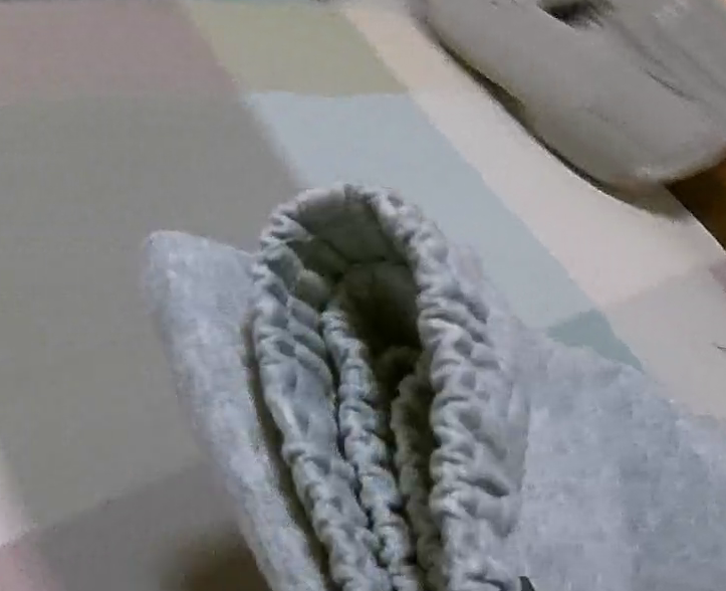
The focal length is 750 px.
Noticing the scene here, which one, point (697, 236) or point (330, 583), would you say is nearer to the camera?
point (330, 583)

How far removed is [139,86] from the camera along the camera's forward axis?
438mm

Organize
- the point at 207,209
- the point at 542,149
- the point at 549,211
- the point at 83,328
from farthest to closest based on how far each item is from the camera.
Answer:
the point at 542,149 > the point at 549,211 > the point at 207,209 > the point at 83,328

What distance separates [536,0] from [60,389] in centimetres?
61.1

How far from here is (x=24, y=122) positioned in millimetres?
373

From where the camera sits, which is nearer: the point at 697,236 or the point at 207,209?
the point at 207,209

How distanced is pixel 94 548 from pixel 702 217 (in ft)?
2.372

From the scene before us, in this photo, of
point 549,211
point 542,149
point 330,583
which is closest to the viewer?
point 330,583

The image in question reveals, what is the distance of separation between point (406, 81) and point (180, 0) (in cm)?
19.5

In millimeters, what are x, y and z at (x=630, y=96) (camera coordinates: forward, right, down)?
(634, 236, -187)

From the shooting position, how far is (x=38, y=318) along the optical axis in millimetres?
301

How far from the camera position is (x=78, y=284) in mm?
323

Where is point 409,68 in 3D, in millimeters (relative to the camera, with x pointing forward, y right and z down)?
(623, 37, -196)

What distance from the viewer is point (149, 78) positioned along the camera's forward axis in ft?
1.468

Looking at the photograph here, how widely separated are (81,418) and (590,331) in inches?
13.28

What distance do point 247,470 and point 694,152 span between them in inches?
25.32

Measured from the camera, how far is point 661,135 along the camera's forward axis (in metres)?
0.632

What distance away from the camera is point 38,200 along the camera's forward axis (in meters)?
0.343

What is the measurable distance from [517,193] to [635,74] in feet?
0.667

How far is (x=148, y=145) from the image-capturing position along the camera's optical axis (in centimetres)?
40.5

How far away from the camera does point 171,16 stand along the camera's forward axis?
1.673 feet

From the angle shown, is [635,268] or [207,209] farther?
[635,268]

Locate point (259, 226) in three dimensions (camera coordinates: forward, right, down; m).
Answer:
(0.402, -0.056, -0.038)
